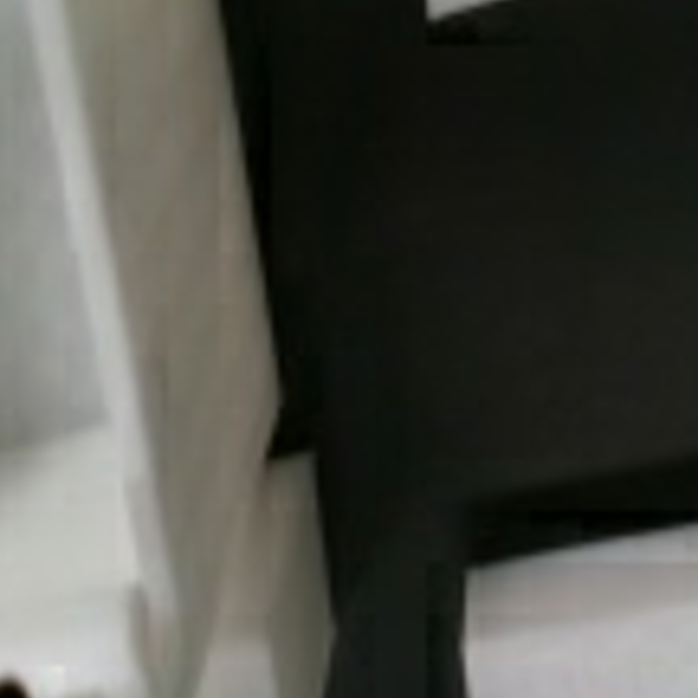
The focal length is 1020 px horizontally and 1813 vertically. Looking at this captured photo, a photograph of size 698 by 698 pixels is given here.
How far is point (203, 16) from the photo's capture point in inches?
5.95

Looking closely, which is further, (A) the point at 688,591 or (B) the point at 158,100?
(A) the point at 688,591

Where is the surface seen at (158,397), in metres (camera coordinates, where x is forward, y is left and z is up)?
(0.129, 0.023, -0.003)

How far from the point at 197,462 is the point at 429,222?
43 millimetres

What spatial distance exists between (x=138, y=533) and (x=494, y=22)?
65mm

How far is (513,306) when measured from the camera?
0.161 meters

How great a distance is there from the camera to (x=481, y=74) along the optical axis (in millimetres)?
153

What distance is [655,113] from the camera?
15.0 cm

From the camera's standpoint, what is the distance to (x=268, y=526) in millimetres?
164

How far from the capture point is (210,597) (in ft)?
0.459

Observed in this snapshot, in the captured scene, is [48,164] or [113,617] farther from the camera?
[48,164]

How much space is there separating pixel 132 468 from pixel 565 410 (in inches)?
2.81

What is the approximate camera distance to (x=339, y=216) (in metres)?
0.163

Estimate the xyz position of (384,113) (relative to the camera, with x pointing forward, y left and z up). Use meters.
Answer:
(0.157, -0.005, 0.020)

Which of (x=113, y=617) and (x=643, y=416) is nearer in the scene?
(x=113, y=617)

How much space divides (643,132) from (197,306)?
67mm

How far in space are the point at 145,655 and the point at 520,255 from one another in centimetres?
6.7

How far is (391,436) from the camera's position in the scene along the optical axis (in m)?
0.171

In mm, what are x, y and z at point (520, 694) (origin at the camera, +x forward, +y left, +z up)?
(165, -28, -32)

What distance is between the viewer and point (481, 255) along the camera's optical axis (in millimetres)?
160

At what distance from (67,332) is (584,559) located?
0.087 m
